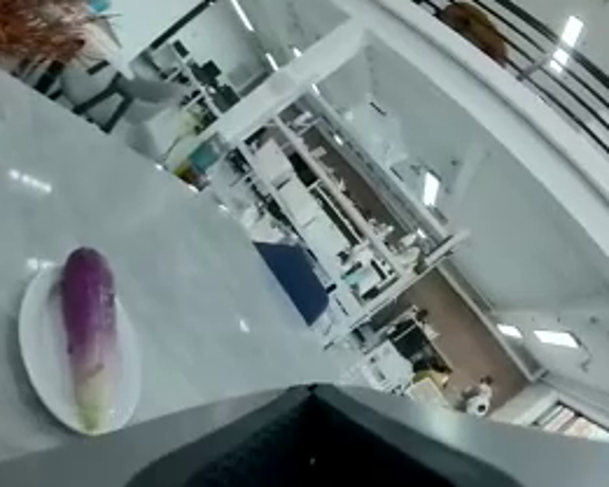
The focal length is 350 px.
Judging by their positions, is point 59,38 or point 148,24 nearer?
point 59,38

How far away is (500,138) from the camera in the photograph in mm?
2621

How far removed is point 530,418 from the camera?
5075 mm

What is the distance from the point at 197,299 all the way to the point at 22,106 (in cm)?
43.6

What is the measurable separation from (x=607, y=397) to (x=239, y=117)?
21.972 ft

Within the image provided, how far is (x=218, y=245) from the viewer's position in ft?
2.862

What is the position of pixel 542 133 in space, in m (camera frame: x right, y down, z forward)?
(1.948, -0.870, 2.476)

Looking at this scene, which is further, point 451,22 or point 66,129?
point 451,22

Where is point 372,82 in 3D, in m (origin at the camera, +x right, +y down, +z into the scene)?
(0.991, -2.338, 4.766)

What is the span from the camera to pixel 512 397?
529.4 centimetres

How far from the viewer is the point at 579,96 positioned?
273.6 cm

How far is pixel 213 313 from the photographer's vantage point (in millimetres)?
619

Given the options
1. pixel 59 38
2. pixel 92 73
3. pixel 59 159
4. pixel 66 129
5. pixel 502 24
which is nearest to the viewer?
pixel 59 38

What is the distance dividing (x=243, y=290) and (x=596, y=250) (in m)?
2.887

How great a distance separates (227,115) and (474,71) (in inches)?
93.27

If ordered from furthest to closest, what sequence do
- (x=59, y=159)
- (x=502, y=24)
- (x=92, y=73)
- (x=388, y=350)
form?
(x=388, y=350) → (x=502, y=24) → (x=92, y=73) → (x=59, y=159)

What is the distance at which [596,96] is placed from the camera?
260.0 cm

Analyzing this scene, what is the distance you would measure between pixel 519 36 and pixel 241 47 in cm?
538.0

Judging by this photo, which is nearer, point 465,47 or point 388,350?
point 465,47

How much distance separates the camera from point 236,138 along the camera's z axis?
3.392 metres

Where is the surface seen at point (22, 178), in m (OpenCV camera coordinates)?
(-0.357, -0.077, 0.371)

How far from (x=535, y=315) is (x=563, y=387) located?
5.477 feet

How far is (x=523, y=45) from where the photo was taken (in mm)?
3102
